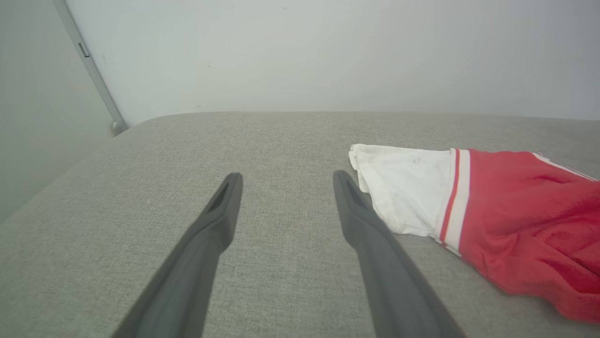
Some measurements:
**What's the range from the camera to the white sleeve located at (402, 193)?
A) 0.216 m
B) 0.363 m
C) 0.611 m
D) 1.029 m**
A) 0.216 m

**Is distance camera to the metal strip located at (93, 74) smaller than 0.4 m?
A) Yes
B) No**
B) No

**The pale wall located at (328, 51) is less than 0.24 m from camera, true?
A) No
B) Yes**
A) No

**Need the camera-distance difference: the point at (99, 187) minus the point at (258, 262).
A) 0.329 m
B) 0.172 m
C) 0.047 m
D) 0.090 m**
D) 0.090 m

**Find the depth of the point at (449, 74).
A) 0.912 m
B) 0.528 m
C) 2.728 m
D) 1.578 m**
B) 0.528 m

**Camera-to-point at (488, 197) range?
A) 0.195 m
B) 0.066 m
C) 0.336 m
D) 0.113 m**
A) 0.195 m

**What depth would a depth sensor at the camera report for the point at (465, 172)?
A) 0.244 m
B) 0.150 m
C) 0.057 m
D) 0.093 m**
A) 0.244 m

